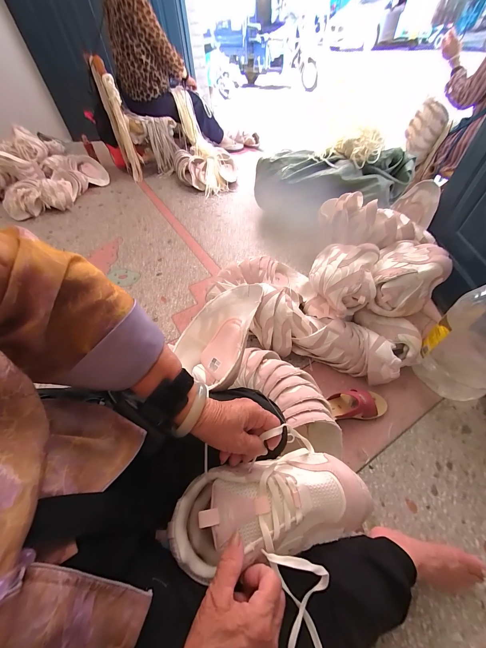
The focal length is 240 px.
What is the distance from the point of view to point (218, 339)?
1.627ft

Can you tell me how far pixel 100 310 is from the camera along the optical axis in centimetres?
23.8

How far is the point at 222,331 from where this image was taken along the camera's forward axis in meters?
0.496

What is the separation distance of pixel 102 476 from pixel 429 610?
0.693 m

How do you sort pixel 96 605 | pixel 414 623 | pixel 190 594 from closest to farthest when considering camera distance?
1. pixel 96 605
2. pixel 190 594
3. pixel 414 623

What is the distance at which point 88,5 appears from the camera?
1516 millimetres

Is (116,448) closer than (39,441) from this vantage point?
No

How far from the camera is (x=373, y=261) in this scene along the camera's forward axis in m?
0.740

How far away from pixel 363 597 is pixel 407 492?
337mm

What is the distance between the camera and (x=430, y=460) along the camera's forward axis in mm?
637

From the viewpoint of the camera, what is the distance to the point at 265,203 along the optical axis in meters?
1.394

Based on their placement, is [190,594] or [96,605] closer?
[96,605]

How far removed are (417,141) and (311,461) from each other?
1.646m

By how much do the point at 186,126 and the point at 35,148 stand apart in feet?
3.161

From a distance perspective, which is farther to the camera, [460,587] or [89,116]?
[89,116]

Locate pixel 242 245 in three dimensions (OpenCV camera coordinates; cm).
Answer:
(-0.1, -40.8, 126.4)

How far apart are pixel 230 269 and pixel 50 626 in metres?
0.884

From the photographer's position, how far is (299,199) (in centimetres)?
123.0

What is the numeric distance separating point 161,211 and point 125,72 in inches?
30.24

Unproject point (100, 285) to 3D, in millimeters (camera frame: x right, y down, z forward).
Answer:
(-141, -38, 242)

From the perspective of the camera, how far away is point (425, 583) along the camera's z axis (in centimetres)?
50.6

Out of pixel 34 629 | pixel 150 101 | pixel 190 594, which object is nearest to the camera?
pixel 34 629

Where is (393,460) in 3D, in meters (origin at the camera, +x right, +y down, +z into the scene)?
(0.393, 0.357, 0.639)
